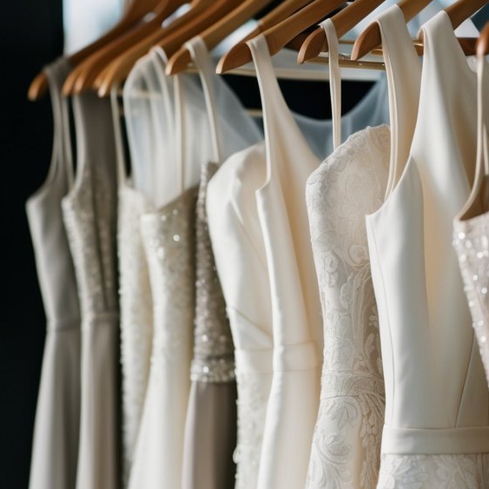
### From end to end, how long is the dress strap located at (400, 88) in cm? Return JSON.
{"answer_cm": 19}

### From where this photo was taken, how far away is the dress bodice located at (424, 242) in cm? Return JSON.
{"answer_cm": 146}

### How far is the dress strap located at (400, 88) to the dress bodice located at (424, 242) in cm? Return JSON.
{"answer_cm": 16}

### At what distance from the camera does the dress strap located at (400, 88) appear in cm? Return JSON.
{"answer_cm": 152}

